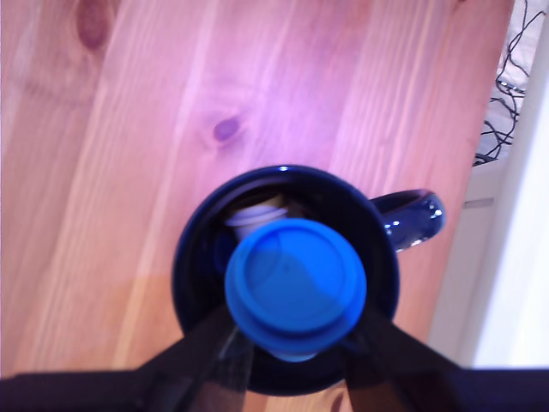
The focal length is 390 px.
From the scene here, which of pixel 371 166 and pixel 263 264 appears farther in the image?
pixel 371 166

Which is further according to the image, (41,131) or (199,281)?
(41,131)

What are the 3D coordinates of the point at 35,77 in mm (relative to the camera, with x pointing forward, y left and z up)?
(216, 134, 73)

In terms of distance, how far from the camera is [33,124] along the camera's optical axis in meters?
0.217

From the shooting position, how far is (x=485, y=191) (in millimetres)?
251

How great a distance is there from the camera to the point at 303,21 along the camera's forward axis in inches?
9.02

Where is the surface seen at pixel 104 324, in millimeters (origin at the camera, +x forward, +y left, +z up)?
(225, 100, -67)

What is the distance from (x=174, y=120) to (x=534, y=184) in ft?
0.713

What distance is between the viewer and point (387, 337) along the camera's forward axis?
88 mm

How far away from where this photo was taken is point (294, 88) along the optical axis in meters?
0.230

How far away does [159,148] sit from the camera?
22.4cm

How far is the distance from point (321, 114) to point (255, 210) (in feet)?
0.270

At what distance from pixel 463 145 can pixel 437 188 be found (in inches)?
1.22

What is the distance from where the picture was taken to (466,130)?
9.47 inches

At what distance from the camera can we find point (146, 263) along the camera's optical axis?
22.6 centimetres

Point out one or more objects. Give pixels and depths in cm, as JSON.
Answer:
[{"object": "round blue capsule", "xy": [296, 283], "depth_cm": 9.7}, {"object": "pale capsule", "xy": [257, 213], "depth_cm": 18.6}]

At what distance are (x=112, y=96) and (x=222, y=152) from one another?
0.225ft

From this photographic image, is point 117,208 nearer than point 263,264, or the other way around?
point 263,264
